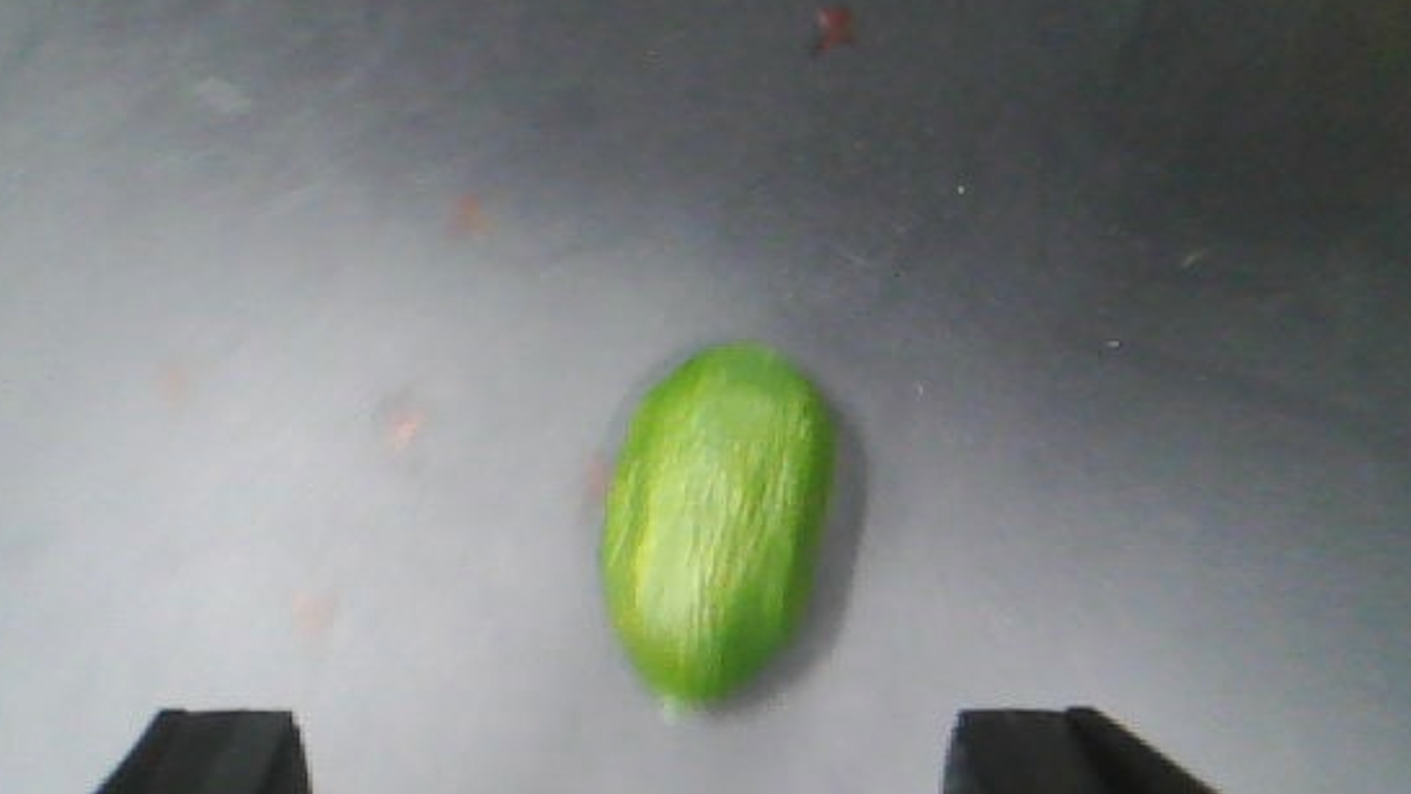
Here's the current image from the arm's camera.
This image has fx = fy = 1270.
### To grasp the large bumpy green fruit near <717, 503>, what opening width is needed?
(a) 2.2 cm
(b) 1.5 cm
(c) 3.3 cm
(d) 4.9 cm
d

